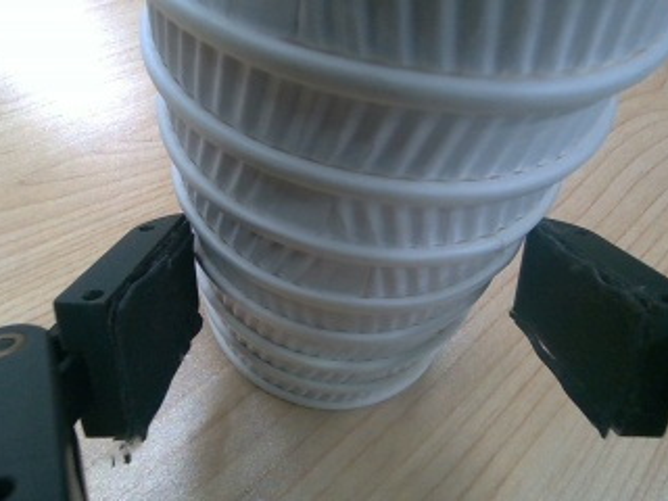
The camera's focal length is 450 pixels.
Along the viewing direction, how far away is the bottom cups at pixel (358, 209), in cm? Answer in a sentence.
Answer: From the lens, the bottom cups at pixel (358, 209) is about 5.6 cm away.
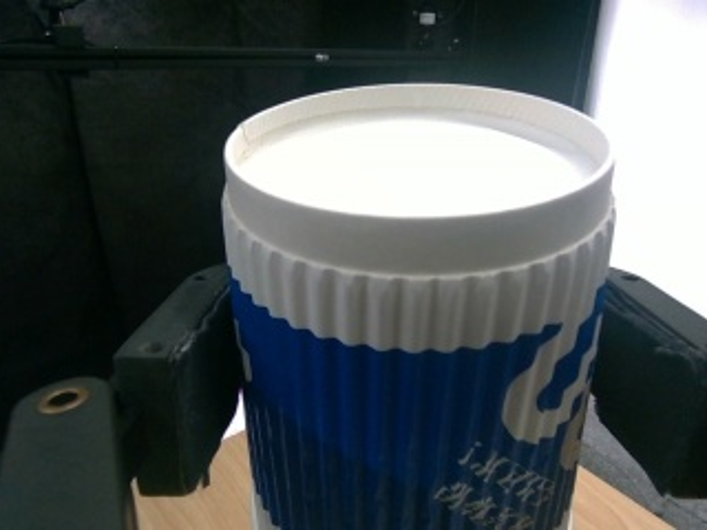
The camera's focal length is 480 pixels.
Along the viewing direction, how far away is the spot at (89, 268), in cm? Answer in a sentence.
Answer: From the lens, the spot at (89, 268) is about 109.9 cm away.
